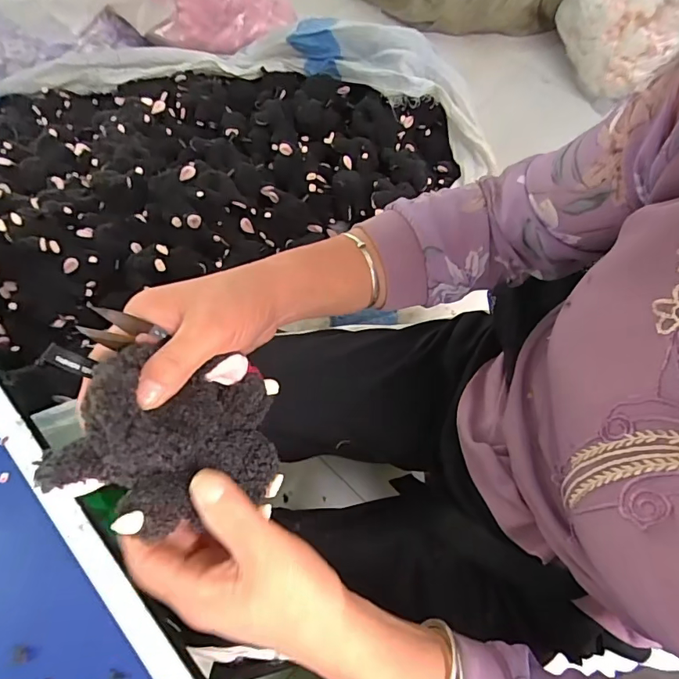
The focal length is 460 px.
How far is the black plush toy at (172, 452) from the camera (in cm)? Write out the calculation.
Edge pixels: (34, 476), (281, 476)
Actual size ≈ 15.2 cm
Size in the image = 281 - 34 = 247 px
Depth = focal length · actual size / size in the image = 460 · 15.2 / 247 = 28.3 cm
